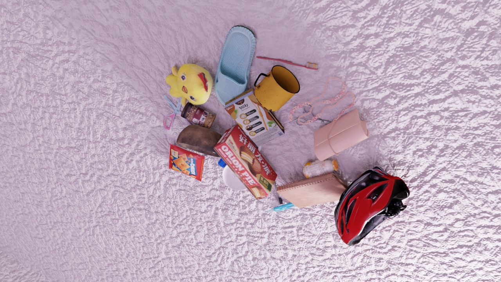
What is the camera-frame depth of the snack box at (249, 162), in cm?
119.4
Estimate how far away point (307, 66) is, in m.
1.021
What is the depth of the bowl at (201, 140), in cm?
122.0
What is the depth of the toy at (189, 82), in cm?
114.3
